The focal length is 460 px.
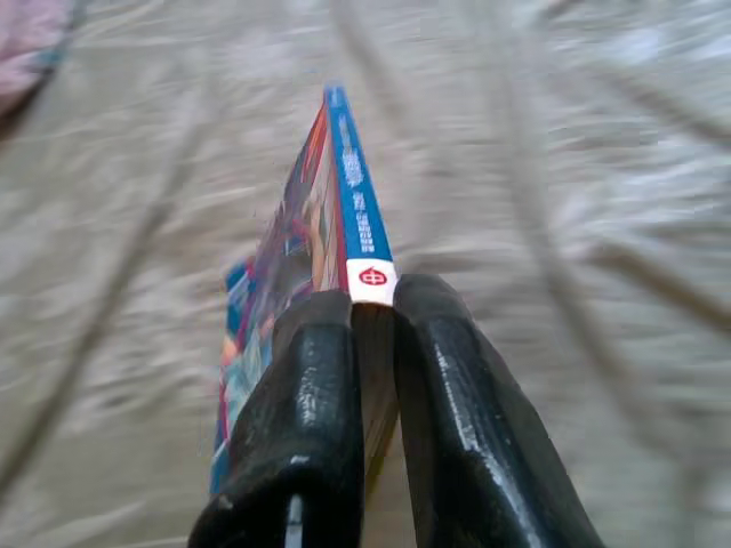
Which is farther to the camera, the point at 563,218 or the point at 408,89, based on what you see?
the point at 408,89

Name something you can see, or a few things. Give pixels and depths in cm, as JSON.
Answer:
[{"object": "thin book", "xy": [343, 218], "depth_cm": 11.9}]

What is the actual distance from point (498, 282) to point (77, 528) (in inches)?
12.79

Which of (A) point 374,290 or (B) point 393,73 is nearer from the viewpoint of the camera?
(A) point 374,290

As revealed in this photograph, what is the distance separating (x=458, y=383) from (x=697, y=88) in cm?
48.3

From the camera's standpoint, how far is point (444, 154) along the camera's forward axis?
39.8 centimetres

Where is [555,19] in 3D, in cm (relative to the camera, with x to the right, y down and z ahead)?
(20.3, -26.1, 47.0)

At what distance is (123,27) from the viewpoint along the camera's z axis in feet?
1.766

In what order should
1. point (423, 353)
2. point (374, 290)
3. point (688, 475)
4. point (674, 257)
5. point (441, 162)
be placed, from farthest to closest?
1. point (441, 162)
2. point (674, 257)
3. point (688, 475)
4. point (374, 290)
5. point (423, 353)

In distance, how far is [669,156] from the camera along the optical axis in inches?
14.53

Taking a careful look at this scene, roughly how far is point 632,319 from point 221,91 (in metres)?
0.428

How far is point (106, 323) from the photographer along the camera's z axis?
357mm

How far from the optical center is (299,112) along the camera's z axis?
445mm

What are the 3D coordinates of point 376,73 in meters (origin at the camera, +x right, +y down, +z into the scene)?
(0.015, -0.198, 0.457)

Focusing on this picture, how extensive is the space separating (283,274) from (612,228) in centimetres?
26.4

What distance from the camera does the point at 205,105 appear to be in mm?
463

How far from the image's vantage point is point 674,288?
1.032 ft

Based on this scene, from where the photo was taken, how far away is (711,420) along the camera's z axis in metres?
0.276
